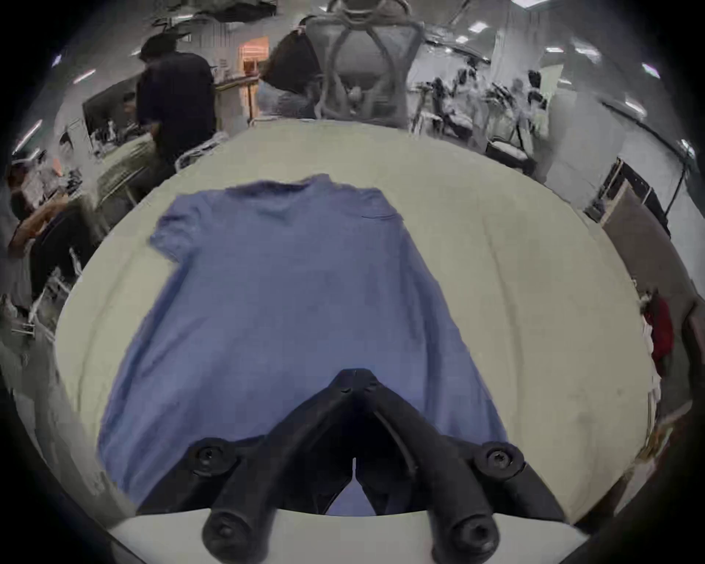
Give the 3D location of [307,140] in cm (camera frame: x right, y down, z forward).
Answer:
(-13.9, -43.3, 53.2)

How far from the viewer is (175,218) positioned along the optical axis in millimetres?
255

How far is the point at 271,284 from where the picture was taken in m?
0.22

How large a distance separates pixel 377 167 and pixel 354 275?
1.073 ft

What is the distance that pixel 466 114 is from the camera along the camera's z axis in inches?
93.76

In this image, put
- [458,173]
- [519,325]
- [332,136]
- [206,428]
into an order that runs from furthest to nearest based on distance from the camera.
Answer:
[332,136] > [458,173] > [519,325] > [206,428]

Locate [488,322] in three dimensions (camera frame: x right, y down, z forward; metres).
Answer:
(0.165, 0.049, 0.217)

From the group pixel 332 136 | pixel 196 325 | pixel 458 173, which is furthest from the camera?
pixel 332 136

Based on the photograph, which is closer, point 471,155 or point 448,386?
point 448,386

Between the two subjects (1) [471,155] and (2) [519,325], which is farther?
(1) [471,155]

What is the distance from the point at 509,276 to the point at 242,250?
0.38m

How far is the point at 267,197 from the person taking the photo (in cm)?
29.4

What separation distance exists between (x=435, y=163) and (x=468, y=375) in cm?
54.0

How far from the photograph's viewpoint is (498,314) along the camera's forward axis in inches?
8.82

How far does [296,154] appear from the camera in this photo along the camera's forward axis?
1.495 feet

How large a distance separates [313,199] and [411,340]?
0.24 meters

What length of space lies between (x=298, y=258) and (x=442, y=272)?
183 mm

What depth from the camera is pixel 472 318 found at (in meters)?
0.22

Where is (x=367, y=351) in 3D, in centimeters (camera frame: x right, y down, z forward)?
(1.3, 6.3, 18.5)

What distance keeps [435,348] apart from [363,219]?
198 mm

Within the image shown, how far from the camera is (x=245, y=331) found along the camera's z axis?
18.8 cm

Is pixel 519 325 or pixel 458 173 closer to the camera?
pixel 519 325

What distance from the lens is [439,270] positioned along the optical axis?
258 mm
